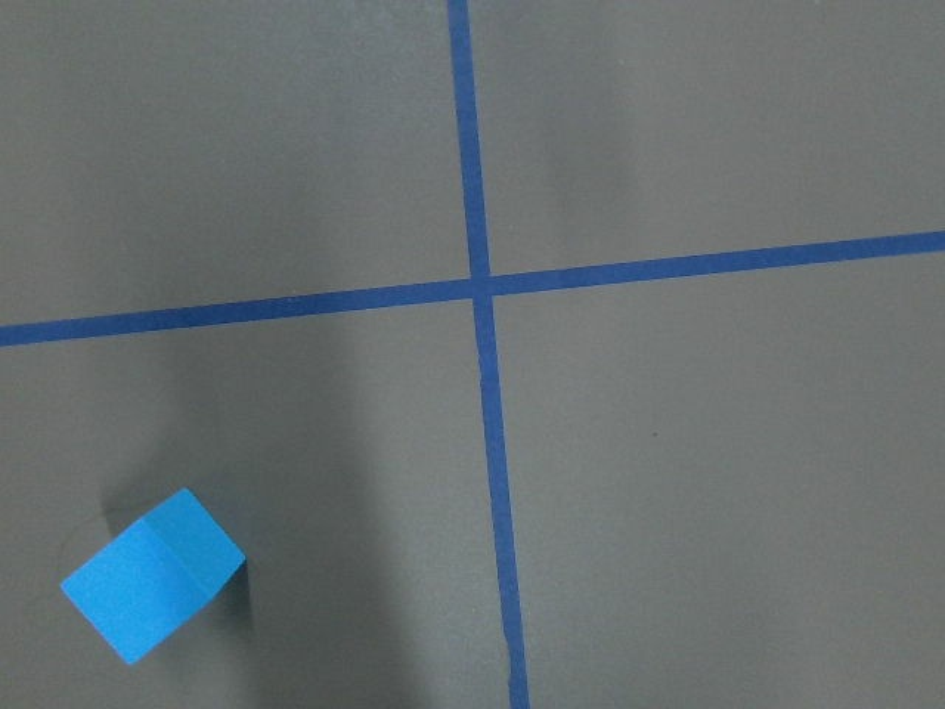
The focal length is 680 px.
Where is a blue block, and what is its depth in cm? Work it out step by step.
Location: (152, 576)
Opposite edges: (121, 534), (191, 618)
Size in pixels = √((191 - 121)² + (618 - 534)²) = 109 px
Actual size ≈ 4.8 cm
Depth = focal length · actual size / size in pixels = 680 · 4.8 / 109 = 29.9 cm
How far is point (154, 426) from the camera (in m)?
0.345
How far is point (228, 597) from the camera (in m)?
0.352
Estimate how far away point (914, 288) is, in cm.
34.7
